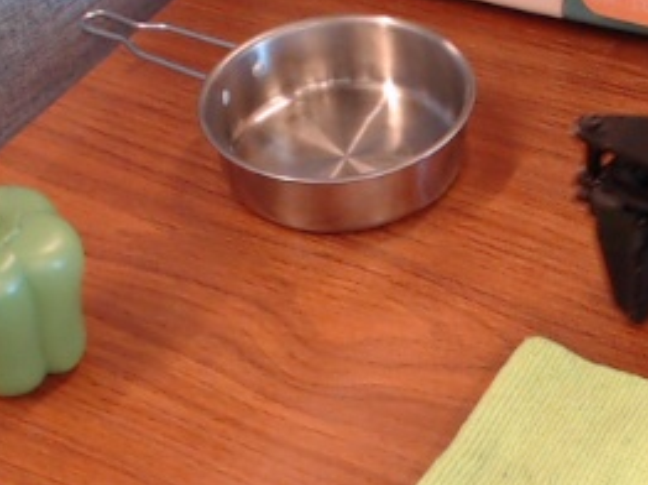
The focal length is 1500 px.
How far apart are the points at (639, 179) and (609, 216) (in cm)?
1.5
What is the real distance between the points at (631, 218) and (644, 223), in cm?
0.5
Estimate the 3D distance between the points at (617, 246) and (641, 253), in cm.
0.8
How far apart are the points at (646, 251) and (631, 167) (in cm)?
2.9
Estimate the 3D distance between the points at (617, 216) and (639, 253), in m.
0.016
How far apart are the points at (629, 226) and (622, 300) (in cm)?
3.4
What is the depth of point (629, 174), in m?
0.463
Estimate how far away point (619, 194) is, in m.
0.462
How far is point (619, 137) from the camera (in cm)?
45.9
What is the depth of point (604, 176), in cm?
47.4
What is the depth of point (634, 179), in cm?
46.3
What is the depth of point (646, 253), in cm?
48.0
